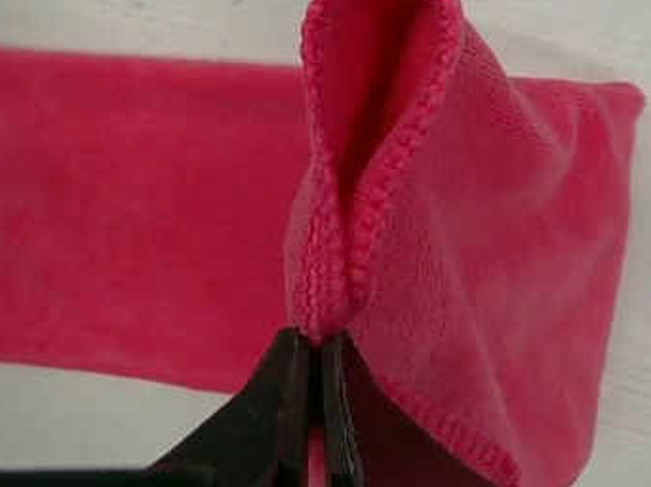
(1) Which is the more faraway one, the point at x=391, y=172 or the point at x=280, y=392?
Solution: The point at x=391, y=172 is further.
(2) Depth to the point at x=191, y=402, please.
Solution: Maybe 34.7 cm.
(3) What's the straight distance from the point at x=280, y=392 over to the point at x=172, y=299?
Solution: Around 23.7 cm, point to point.
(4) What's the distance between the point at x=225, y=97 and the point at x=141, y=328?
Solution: My estimate is 11.1 cm.
